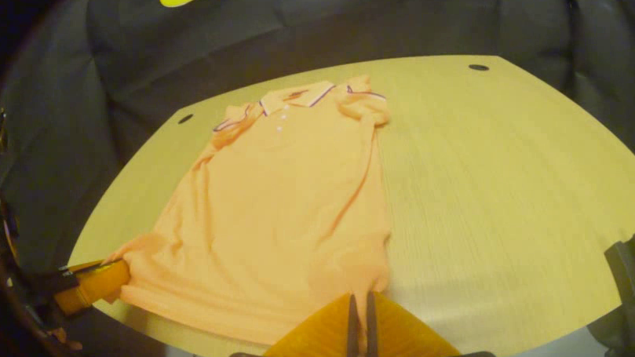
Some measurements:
**More than 60 cm between the camera and the shirt at (280,215)?
[A] Yes
[B] No**
[B]

**Can you estimate how far the shirt at (280,215) is from the spot at pixel (538,253)?
[A] 42 cm
[B] 19 cm
[C] 28 cm
[D] 62 cm**
[C]

**Compare the depth of the spot at pixel (221,194) and the spot at pixel (289,119); which is closer to the camera?
[A] the spot at pixel (289,119)
[B] the spot at pixel (221,194)**
[B]

**Does the gap between the lens and the spot at pixel (538,253) exceed 10 cm?
[A] Yes
[B] No**
[A]

**What depth does the camera see the spot at pixel (486,227) at?
[A] 20 cm
[B] 6 cm
[C] 11 cm
[D] 36 cm**
[A]

**Is the spot at pixel (545,264) less than 9 cm from the camera?
[A] Yes
[B] No**
[B]

